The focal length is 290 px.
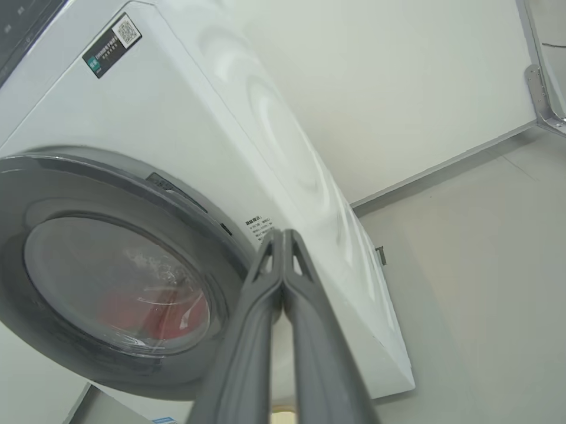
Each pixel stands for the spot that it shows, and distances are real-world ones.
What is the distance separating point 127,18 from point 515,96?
3.052 feet

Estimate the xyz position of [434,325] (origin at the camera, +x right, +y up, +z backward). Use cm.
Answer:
(30.7, -23.2, -57.5)

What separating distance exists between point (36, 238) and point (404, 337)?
681 mm

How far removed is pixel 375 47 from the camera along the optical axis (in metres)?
0.775

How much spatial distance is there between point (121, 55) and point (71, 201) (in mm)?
177

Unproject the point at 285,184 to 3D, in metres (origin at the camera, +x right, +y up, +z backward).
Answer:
(0.002, 0.037, -0.397)

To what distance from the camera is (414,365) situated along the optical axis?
536mm

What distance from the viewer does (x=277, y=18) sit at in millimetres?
766

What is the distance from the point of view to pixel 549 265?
1.760 feet

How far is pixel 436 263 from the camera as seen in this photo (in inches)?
27.48

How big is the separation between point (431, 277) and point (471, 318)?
0.460 feet

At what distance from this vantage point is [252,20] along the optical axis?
2.543ft

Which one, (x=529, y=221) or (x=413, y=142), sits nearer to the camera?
(x=529, y=221)

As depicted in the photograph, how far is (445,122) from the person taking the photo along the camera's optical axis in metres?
0.836

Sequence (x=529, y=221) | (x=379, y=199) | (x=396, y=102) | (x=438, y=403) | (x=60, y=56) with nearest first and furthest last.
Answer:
(x=60, y=56) → (x=438, y=403) → (x=529, y=221) → (x=396, y=102) → (x=379, y=199)

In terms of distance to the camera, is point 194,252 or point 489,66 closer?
point 194,252

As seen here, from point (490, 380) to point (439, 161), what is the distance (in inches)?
24.69

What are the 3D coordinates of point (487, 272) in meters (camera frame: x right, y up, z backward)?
(0.428, -0.127, -0.601)

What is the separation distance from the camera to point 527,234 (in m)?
0.617

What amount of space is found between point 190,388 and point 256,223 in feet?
1.076

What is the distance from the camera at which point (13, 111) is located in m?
0.306

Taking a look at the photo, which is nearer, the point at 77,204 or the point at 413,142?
the point at 77,204

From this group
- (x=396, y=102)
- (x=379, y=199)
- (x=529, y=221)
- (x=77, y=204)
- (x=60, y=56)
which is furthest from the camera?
(x=379, y=199)
